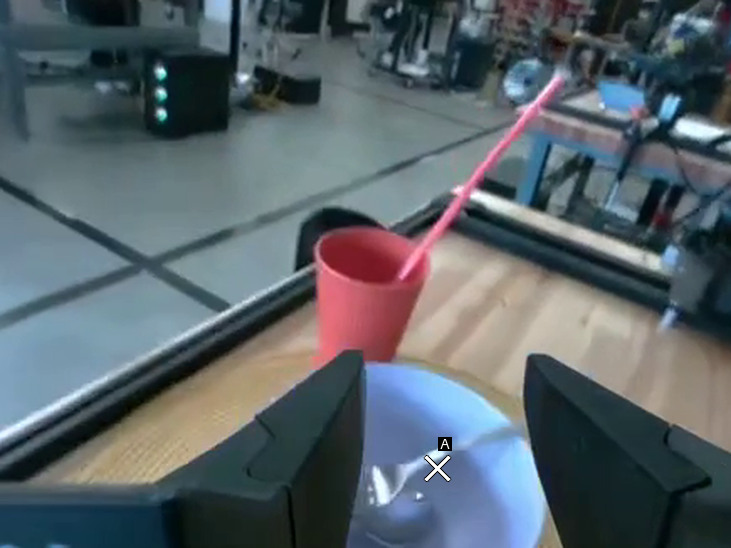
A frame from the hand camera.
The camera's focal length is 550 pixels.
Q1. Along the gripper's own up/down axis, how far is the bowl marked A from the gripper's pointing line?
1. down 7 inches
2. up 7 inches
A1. 1

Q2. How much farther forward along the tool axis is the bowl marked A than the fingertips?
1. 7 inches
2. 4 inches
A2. 1

